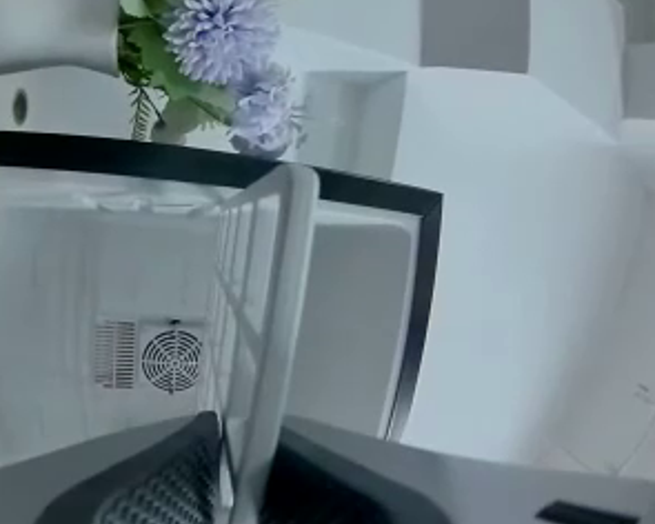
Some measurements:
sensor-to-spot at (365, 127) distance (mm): 732
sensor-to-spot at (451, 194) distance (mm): 745
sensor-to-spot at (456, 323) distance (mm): 881
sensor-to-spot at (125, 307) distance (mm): 332
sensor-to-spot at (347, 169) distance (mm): 769
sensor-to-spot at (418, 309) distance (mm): 254
